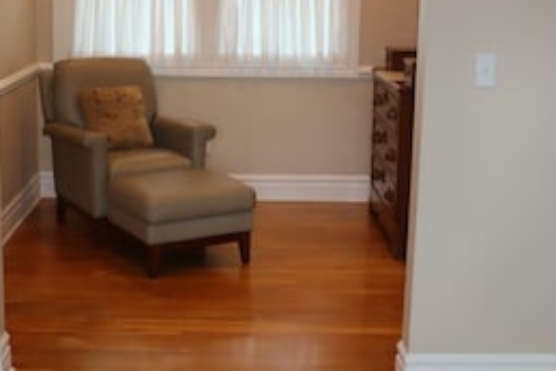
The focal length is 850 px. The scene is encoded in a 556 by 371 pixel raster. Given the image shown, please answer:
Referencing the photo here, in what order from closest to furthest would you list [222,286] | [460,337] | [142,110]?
[460,337]
[222,286]
[142,110]

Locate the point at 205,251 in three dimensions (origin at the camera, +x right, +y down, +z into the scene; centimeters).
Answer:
(-41, 37, 474)

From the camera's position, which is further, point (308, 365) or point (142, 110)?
point (142, 110)

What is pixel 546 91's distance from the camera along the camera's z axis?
302 centimetres

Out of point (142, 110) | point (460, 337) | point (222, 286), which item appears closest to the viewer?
point (460, 337)

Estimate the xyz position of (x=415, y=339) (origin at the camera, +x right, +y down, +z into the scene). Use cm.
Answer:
(48, 55, 319)

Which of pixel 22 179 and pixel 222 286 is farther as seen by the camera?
pixel 22 179

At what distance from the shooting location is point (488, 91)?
3.00m

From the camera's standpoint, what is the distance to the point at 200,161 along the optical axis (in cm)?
485

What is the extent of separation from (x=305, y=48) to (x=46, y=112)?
1.74 meters

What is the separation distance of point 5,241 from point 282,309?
1.74m

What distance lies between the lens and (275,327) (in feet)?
12.4

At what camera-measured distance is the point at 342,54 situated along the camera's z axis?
5.58 m

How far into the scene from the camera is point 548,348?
3.26 meters

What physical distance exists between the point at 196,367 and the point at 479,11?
1.70m

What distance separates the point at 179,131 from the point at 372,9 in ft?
5.14

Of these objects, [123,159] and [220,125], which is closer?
[123,159]

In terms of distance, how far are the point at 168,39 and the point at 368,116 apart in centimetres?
141

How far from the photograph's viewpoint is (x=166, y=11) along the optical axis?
540 cm

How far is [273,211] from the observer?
5571 millimetres

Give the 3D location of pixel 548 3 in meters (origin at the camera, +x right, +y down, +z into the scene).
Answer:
(0.90, -0.62, 2.95)

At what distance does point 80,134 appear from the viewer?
4.57 metres

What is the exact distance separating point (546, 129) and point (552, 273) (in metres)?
0.52
